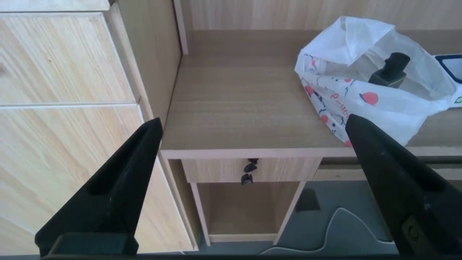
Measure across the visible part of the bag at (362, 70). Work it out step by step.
Actual size: about 29.3 cm
Edge pixels: (326, 28), (415, 133)
Size in the image = sqrt((415 - 326)^2 + (133 - 28)^2) = 138 px
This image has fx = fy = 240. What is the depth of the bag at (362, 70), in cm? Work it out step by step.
Distance from the camera = focal length * actual size / size in the image = 240 * 29.3 / 138 = 51.0 cm
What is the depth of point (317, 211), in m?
1.09
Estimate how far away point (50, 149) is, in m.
0.44
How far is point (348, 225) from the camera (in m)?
1.06
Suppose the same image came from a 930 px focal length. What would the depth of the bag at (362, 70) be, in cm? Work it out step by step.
Distance from the camera = focal length * actual size / size in the image = 930 * 29.3 / 138 = 197.5 cm
